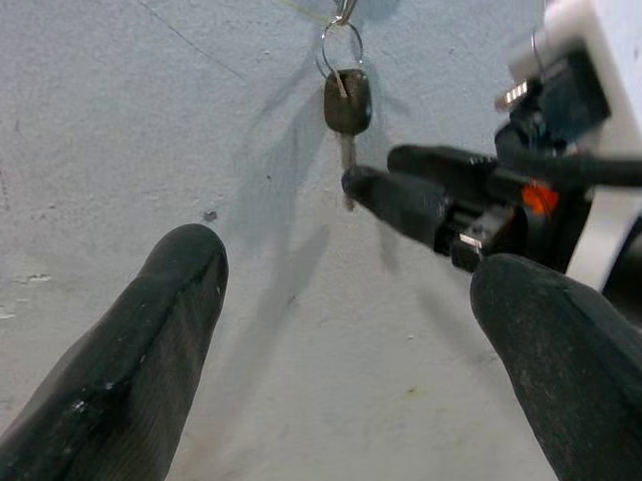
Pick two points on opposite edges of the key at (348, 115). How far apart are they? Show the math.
Real size ≈ 6.0 cm
Edges: (348, 70), (348, 168)
Size in the image = 168 − 70 = 98 px
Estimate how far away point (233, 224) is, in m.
0.259
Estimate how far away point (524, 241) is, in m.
0.149
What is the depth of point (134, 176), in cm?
23.3
